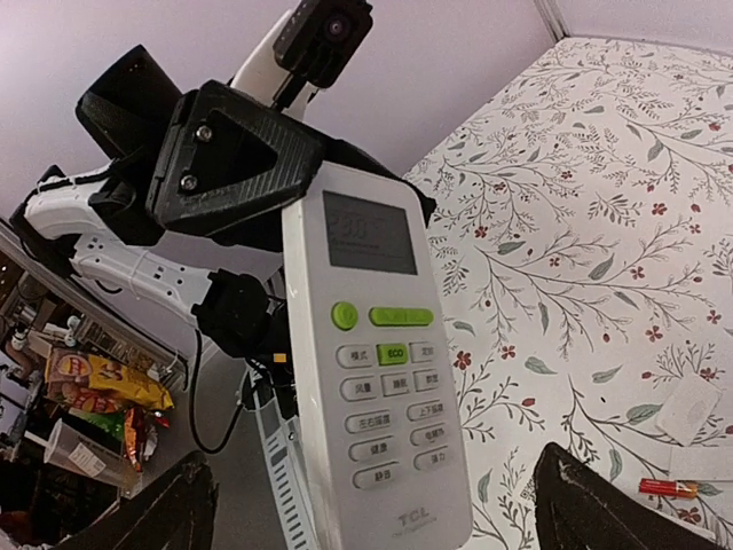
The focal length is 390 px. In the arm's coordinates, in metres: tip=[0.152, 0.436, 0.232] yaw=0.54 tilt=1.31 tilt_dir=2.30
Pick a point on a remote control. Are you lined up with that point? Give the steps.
Remote control: at (380, 424)
Going straight down, the gripper lands at: (392, 480)
Offset right in the image ≈ 0.001 m
Offset up in the image ≈ 0.016 m
Image right, in the arm's axes = (cos(yaw), sin(yaw)) = (cos(0.54), sin(0.54)) = (0.858, 0.514)
Image up, in the arm's axes = (-sin(yaw), cos(yaw)) = (-0.514, 0.858)
Move = offset right × image right + offset up × image up = 0.001 × (0.858, 0.514) + 0.016 × (-0.514, 0.858) = (-0.007, 0.014) m
New position = tip + move = (0.152, 0.436) + (-0.007, 0.014) = (0.145, 0.450) m
Distance to move = √((-0.007)² + 0.014²) = 0.016 m
Lined up (within 0.02 m)? 0.016 < 0.02, so yes
